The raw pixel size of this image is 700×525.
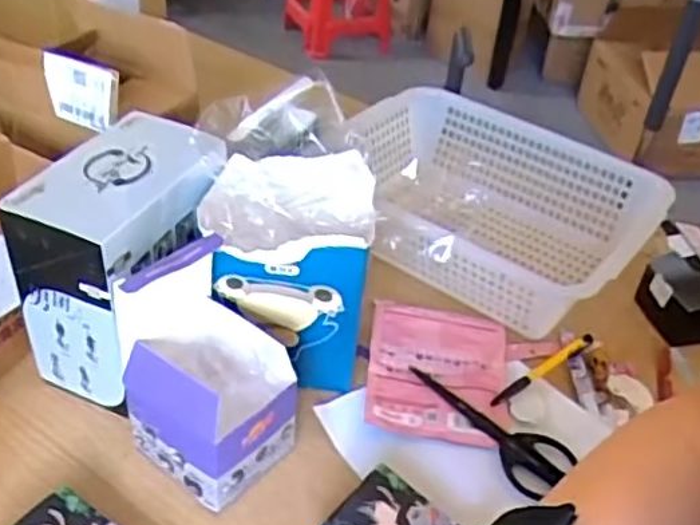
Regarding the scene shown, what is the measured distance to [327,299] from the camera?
0.645m

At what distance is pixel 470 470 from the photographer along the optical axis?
652 millimetres

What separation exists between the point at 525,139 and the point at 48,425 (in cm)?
62.3

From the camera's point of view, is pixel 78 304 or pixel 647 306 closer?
pixel 78 304

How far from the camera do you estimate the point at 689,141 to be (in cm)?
254.5

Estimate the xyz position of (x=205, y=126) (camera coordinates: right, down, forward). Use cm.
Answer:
(-13.1, -12.3, 71.0)

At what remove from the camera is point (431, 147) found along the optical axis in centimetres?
101.1

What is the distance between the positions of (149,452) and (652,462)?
1.426ft

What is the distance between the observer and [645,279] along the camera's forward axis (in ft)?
2.795

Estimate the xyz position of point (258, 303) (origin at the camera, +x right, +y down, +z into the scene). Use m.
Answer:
(-0.076, 0.034, 0.651)

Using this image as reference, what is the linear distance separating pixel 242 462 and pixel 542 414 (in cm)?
27.8

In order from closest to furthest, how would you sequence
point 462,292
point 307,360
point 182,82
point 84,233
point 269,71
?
1. point 84,233
2. point 307,360
3. point 462,292
4. point 182,82
5. point 269,71

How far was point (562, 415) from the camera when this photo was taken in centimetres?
70.2

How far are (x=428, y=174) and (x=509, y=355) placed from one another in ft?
1.073

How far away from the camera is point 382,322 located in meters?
0.770

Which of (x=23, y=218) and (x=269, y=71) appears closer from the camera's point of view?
(x=23, y=218)

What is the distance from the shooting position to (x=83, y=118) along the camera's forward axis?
793 millimetres

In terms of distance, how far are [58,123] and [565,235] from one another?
1.924ft

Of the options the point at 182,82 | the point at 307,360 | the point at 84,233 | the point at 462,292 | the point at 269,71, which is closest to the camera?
the point at 84,233

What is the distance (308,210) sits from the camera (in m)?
0.695

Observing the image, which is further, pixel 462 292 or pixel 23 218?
pixel 462 292

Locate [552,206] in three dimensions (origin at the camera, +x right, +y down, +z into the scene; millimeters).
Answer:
(248, -68, 954)

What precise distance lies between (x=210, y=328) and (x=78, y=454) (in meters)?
0.159
